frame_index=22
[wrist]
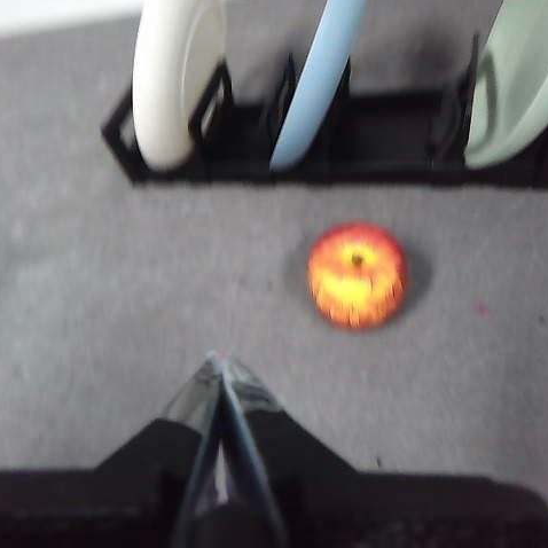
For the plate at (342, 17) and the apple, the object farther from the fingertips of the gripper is the plate.
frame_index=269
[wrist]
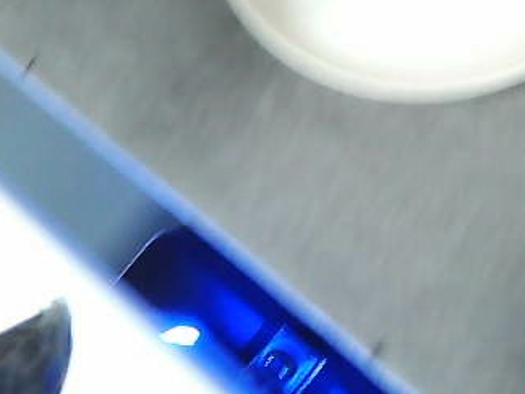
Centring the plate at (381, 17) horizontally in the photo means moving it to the left.
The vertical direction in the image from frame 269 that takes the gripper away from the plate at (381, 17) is down.
